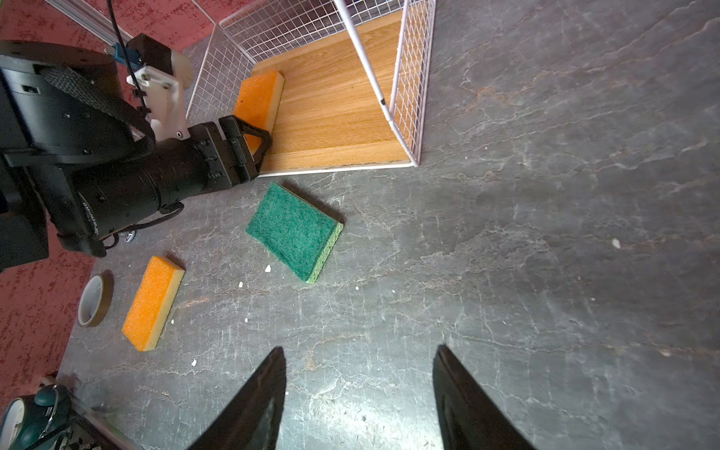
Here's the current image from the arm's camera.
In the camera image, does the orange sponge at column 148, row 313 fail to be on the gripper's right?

Yes

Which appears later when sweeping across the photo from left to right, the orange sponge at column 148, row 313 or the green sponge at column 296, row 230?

The green sponge

